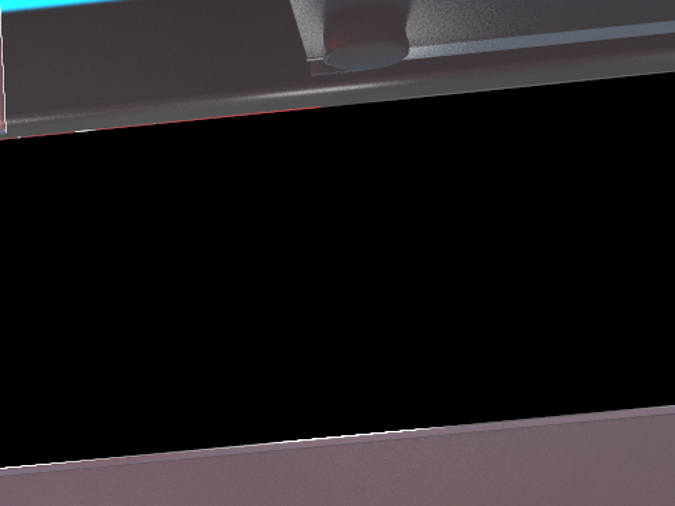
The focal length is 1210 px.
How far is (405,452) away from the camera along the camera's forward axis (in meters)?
1.49

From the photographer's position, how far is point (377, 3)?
66cm

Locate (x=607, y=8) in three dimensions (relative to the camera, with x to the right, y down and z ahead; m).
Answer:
(0.16, -0.14, 0.70)

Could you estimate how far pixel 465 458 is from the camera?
148 cm

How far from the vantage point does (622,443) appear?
58.0 inches

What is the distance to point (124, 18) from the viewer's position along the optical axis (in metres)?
0.66

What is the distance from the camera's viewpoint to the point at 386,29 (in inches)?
27.9

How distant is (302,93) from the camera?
0.82 metres

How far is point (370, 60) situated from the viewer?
761mm

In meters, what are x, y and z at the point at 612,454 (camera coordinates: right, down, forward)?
(0.34, 0.25, 1.47)

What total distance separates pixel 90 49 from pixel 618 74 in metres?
0.36

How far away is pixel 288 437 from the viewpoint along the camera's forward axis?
230cm

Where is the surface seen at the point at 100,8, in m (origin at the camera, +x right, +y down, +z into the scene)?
(-0.12, -0.13, 0.64)
